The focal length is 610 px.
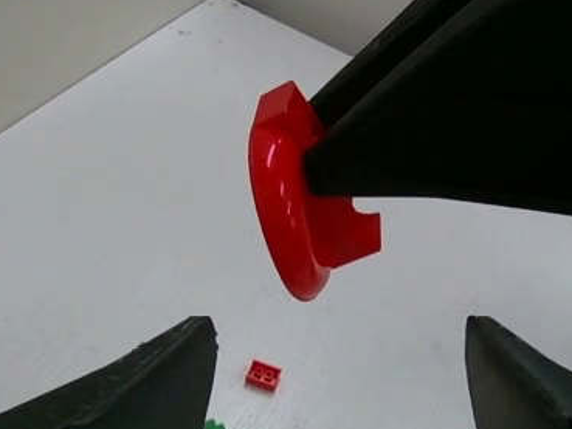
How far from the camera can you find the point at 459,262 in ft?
1.916

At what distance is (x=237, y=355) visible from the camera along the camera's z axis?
47.6cm

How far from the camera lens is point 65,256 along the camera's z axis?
512mm

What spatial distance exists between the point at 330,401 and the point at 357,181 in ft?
1.155

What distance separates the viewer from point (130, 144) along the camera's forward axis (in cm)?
61.1

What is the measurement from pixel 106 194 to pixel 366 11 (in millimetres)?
437

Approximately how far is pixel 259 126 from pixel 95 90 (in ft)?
1.810

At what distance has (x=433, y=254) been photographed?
22.99 inches

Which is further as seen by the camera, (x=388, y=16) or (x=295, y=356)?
(x=388, y=16)

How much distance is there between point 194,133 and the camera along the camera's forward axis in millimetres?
638

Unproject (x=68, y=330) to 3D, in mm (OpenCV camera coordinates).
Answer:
(-161, 88, 469)

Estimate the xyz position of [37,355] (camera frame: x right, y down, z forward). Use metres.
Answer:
(-0.177, 0.102, 0.452)

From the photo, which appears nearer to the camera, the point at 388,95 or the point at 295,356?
the point at 388,95

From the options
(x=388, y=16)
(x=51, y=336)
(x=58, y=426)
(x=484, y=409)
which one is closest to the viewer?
(x=58, y=426)

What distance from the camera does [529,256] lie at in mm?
607

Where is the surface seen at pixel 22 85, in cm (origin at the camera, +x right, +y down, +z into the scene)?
(-23.7, -11.5, 59.0)

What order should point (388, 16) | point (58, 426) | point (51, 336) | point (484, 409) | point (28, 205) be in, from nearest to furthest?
point (58, 426), point (484, 409), point (51, 336), point (28, 205), point (388, 16)

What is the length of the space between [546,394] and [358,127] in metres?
0.073

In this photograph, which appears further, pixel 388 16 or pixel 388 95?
pixel 388 16

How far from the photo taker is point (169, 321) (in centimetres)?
48.7

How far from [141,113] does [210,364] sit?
1.725 ft

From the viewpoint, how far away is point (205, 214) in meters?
0.568

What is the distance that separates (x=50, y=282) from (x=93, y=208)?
84 mm
